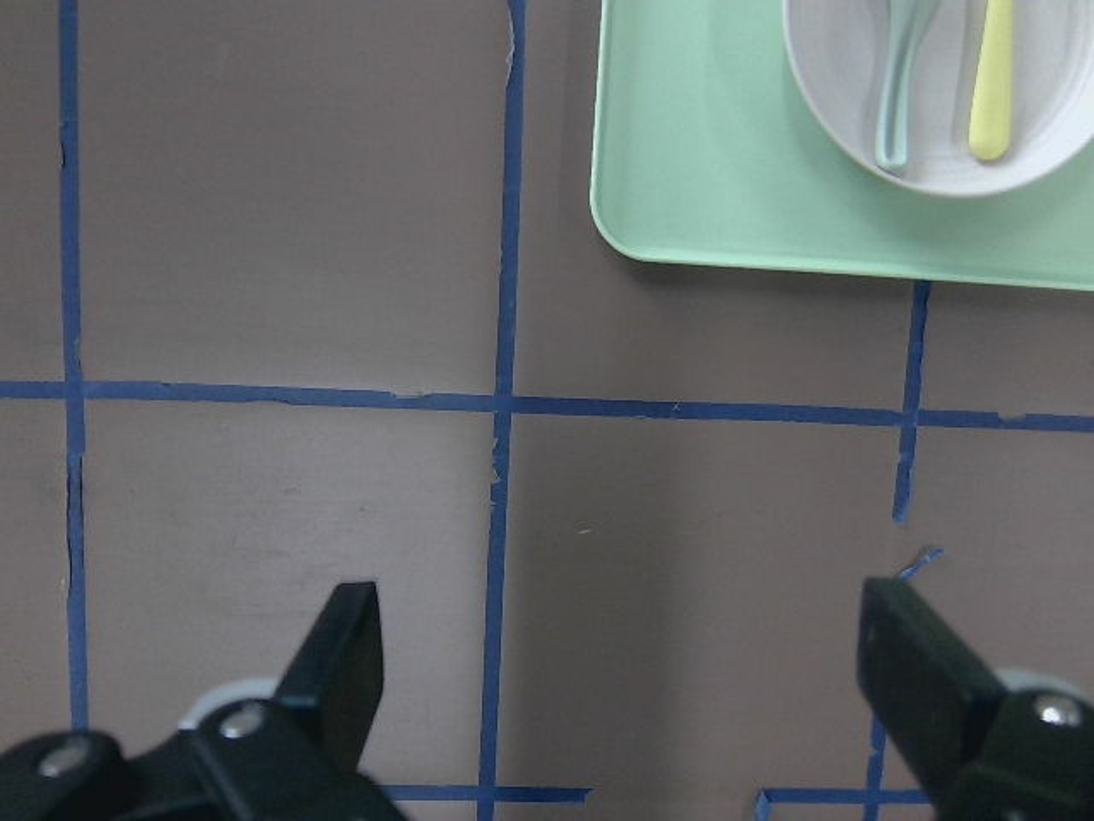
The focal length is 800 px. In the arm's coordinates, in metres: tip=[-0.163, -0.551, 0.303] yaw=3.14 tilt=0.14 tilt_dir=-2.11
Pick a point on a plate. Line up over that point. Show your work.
Plate: pixel (838, 38)
Spot straight below the gripper: (555, 430)
Error right in the picture ≈ 0.162 m
Error up in the picture ≈ 0.217 m
Picture right, in the arm's axes = (cos(yaw), sin(yaw)) = (cos(3.14), sin(3.14)) = (-1.000, 0.002)
Picture up, in the arm's axes = (-sin(yaw), cos(yaw)) = (-0.002, -1.000)
Move = error right × picture right + error up × picture up = 0.162 × (-1.000, 0.002) + 0.217 × (-0.002, -1.000) = (-0.162, -0.217) m
Goal = tip + move = (-0.163, -0.551) + (-0.162, -0.217) = (-0.325, -0.768) m
Length of the move = √((-0.162)² + (-0.217)²) = 0.271 m
Lined up to begin with (within 0.02 m)? 0.271 ≥ 0.02, so no
